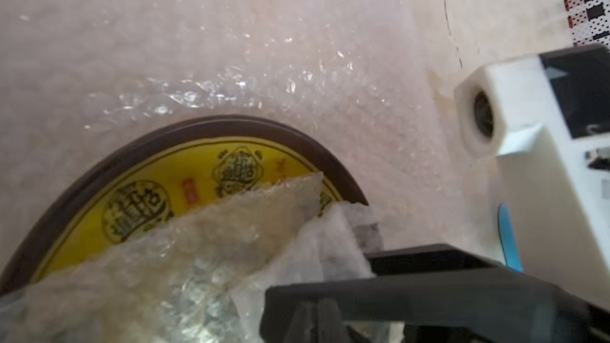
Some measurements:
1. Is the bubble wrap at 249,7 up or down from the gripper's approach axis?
up
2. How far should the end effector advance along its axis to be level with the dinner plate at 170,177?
about 40 mm
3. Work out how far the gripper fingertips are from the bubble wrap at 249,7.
about 135 mm
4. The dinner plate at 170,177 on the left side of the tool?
yes
